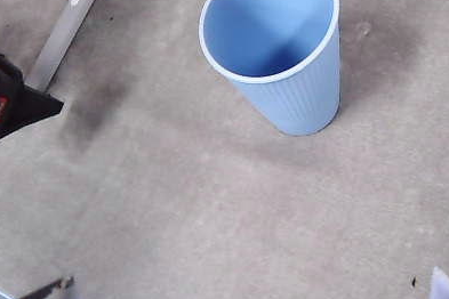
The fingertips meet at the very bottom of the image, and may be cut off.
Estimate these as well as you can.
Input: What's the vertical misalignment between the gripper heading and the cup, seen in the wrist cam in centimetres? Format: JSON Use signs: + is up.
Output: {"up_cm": 4.7}
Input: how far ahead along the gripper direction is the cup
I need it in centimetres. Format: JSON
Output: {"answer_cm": 25.9}
